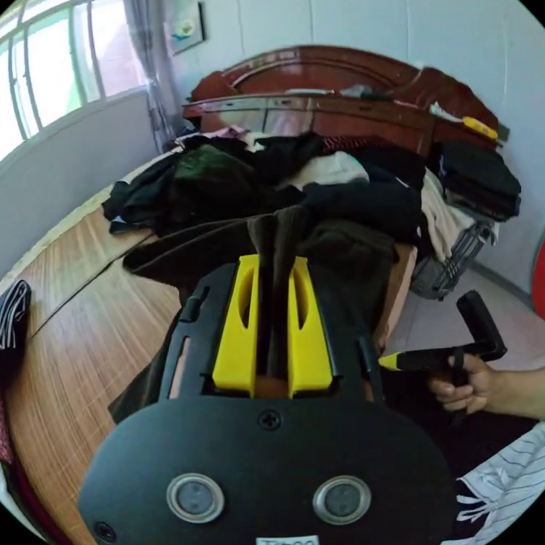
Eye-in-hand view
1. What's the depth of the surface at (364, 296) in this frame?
roughly 40.1 centimetres
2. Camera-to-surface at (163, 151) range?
roughly 188.1 centimetres
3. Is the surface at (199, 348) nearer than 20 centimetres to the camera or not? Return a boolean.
true
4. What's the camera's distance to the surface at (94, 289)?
roughly 52.1 centimetres
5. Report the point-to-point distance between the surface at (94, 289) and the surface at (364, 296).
roughly 79.1 centimetres
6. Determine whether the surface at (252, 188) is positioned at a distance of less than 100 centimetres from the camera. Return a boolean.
true
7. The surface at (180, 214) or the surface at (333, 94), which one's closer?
the surface at (180, 214)
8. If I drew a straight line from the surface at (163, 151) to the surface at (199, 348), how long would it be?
roughly 259.5 centimetres
